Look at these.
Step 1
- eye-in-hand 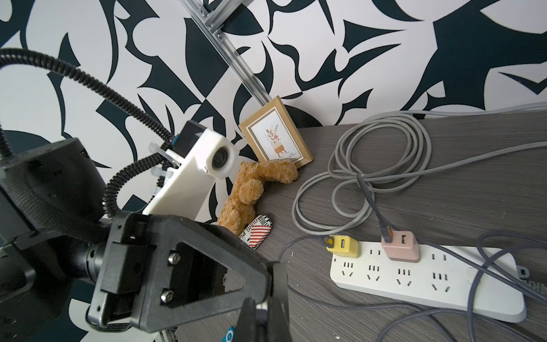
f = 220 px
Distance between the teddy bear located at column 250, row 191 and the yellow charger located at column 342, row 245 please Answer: 29.8 centimeters.
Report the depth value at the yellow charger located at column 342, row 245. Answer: 35.4 centimeters.
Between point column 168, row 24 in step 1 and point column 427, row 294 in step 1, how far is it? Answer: 75.9 centimeters.
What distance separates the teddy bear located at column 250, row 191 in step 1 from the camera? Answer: 58.8 centimeters.
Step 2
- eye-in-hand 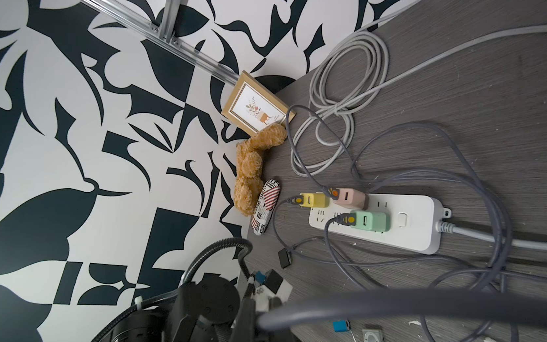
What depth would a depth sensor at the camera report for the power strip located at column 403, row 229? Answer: 32.7 centimeters.
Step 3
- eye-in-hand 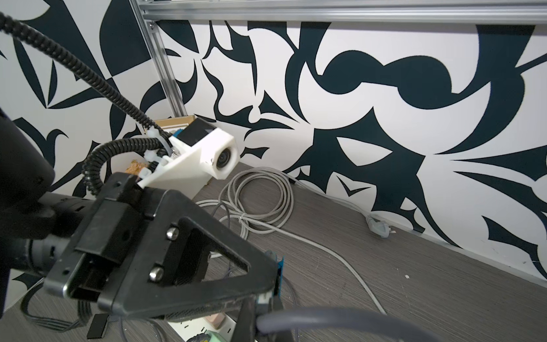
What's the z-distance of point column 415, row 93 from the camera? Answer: 39.7 centimeters.
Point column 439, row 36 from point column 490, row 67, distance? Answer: 8.0 centimeters.
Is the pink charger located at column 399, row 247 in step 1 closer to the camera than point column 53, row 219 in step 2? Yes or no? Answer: Yes.
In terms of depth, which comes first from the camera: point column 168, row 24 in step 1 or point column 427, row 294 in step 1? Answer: Point column 427, row 294 in step 1.
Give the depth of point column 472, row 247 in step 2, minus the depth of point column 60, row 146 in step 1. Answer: 11.9 centimeters.
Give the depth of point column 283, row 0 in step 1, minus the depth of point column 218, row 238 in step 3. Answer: 35.7 centimeters.
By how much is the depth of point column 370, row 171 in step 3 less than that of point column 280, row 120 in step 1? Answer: 8.8 centimeters.
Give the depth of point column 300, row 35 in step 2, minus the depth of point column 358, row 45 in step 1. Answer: 12.5 centimeters.
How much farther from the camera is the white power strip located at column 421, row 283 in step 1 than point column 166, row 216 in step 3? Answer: 18.3 centimeters.
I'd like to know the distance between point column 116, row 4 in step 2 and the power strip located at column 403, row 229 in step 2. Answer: 84.1 centimeters.
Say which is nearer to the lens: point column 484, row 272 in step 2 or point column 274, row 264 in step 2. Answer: Point column 484, row 272 in step 2.
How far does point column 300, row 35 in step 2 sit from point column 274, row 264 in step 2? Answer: 57.3 centimeters.
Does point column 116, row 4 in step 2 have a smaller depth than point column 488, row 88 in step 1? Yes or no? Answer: No.
